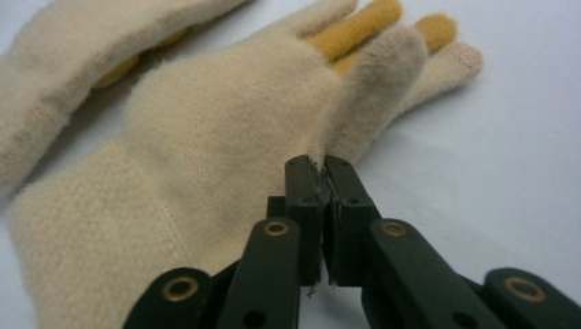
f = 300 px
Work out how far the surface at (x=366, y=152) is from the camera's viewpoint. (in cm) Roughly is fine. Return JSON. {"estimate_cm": 13}
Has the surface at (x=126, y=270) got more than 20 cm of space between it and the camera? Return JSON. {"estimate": false}
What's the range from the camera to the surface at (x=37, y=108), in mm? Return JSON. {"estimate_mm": 129}
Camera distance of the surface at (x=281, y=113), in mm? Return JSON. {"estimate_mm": 112}
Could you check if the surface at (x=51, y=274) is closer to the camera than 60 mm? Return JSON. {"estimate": false}
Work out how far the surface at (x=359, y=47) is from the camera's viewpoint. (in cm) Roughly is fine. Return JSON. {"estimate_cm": 15}
